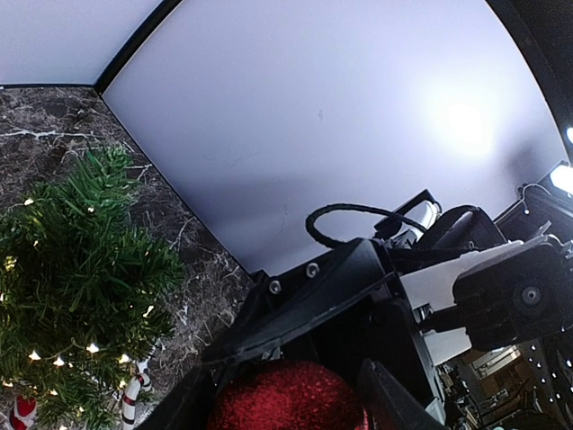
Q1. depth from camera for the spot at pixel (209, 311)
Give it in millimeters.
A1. It's 578 millimeters away.

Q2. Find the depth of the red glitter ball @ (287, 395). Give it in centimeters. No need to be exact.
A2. It's about 7 centimeters away.

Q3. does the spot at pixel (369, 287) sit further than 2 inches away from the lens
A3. yes

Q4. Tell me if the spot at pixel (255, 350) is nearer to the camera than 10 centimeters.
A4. yes

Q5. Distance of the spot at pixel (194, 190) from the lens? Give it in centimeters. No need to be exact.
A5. Maybe 81 centimeters.

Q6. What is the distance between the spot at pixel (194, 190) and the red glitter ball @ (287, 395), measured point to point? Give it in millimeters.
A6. ~790 millimeters

